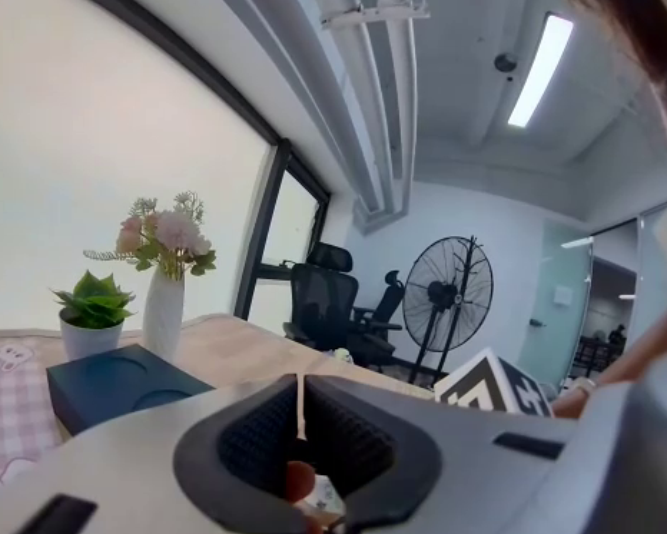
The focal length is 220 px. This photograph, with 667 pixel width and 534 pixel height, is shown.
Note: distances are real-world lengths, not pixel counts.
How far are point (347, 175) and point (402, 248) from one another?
4.979ft

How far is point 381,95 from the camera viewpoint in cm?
107.5

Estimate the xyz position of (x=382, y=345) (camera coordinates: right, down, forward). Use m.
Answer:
(0.317, 0.492, 1.317)

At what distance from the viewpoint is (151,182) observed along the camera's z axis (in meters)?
0.66

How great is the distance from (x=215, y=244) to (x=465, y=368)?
1.23 metres

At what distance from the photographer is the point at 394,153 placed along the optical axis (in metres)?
3.13

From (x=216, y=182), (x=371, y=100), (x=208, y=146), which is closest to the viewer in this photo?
(x=208, y=146)

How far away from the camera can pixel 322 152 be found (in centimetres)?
141.7

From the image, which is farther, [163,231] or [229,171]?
[229,171]

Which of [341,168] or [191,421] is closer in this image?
[191,421]

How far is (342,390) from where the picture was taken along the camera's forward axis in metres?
0.09

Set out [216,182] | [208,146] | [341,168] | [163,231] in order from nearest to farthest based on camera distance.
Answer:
[163,231] < [208,146] < [216,182] < [341,168]

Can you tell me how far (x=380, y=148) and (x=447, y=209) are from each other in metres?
1.77

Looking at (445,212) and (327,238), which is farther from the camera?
(445,212)

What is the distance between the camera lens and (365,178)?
2.18 m

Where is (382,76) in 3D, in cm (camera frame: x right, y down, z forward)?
(65.3, -221.8, 206.6)

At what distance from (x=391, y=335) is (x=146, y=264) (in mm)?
2960

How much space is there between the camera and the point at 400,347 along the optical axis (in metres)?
2.82

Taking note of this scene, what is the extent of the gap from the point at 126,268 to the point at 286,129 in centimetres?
117.4

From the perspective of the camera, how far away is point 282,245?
1.70 metres

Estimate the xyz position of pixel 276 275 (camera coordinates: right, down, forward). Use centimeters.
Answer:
(-44.3, 6.8, 165.4)

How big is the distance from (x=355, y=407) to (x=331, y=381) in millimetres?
30

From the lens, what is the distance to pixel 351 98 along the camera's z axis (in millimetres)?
1127
